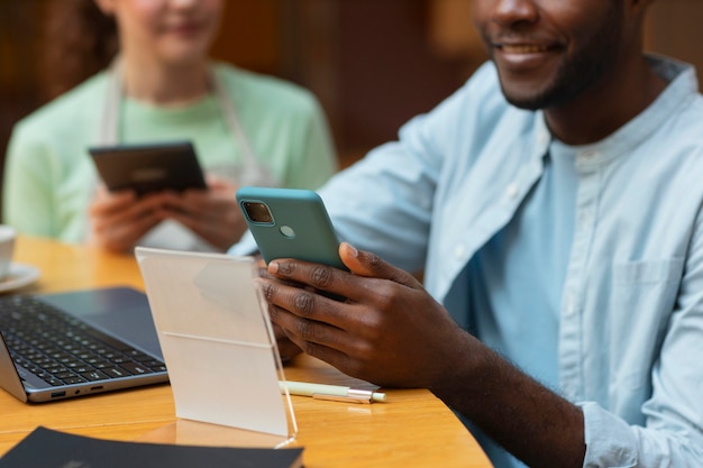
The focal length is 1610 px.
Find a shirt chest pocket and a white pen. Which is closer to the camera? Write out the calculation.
Shirt chest pocket: at (640, 317), depth ≈ 162.7 cm
White pen: at (331, 392), depth ≈ 141.1 cm
Depths: 141.1 < 162.7
Closer: white pen
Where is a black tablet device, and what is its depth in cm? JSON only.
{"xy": [148, 166], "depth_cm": 210.3}
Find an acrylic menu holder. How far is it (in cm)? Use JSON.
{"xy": [217, 350], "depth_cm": 131.0}
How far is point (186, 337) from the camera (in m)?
1.324
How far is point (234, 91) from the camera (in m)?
2.656
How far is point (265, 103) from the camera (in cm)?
267.1
